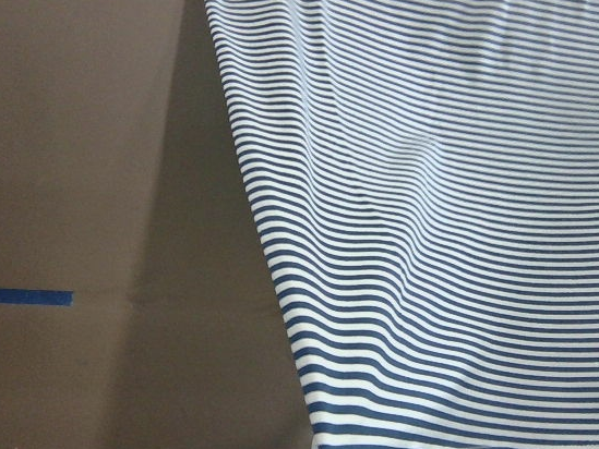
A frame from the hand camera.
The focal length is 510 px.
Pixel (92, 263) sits 0.332m from the camera.
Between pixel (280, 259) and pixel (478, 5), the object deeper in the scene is pixel (478, 5).
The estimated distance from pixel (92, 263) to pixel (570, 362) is 0.294m.
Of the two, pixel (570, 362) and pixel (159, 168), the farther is pixel (159, 168).
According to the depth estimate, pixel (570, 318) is 0.301m from the camera.
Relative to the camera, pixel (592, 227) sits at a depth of 0.345m.
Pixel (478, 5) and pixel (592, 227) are 0.184m apart.
